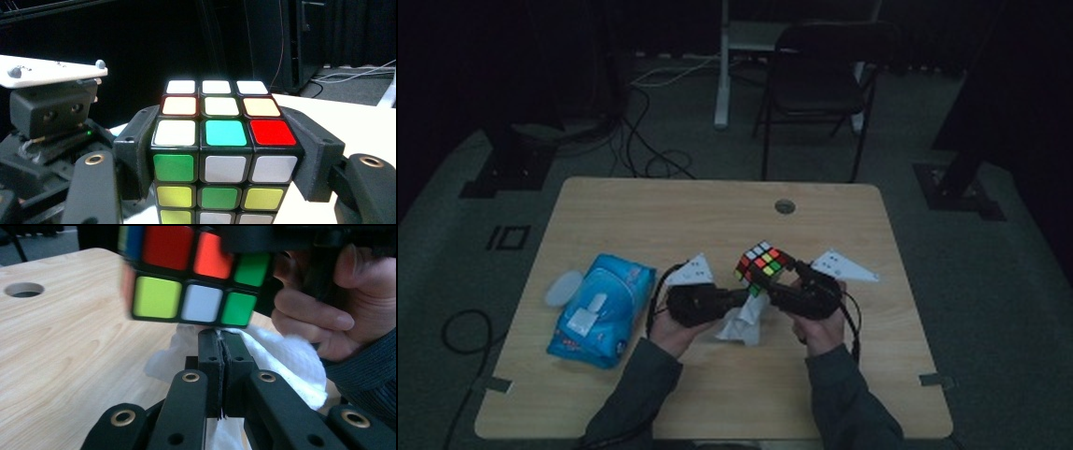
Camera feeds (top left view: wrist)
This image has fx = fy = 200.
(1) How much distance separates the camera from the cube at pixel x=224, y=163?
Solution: 0.076 meters
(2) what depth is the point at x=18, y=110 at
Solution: 0.122 meters
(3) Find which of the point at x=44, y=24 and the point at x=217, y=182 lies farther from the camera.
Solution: the point at x=44, y=24
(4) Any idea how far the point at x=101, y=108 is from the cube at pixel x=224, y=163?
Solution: 1.076 meters
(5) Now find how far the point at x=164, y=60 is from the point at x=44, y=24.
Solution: 0.598 meters
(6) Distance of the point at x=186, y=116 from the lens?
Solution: 0.087 meters
